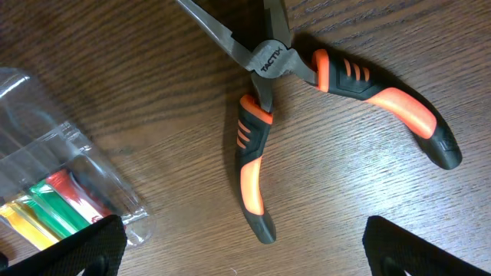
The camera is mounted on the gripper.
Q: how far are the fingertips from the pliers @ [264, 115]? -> 4.9 centimeters
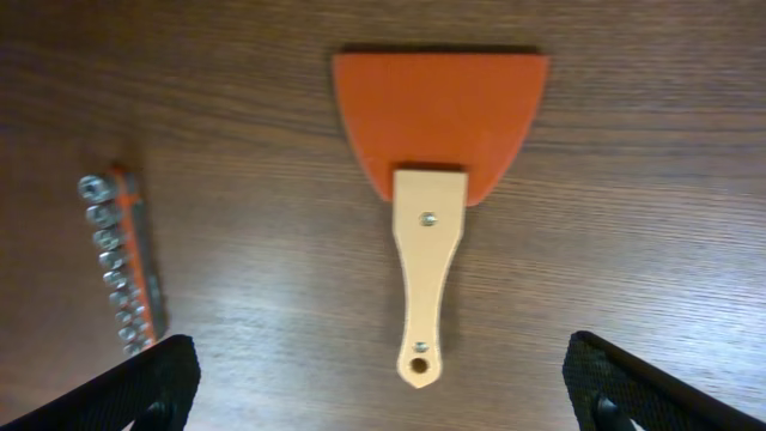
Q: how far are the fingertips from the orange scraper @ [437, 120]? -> 12.1 centimeters
